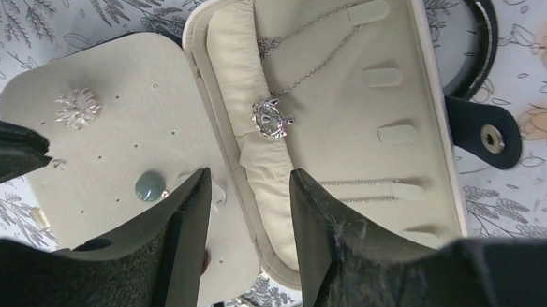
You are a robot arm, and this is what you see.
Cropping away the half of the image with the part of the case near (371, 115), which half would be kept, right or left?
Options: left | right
left

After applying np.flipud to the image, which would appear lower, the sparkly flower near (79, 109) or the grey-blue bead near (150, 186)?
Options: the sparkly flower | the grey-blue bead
the sparkly flower

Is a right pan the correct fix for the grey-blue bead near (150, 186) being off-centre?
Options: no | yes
no

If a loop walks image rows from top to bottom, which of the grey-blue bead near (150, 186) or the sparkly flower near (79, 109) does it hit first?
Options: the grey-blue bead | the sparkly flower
the sparkly flower

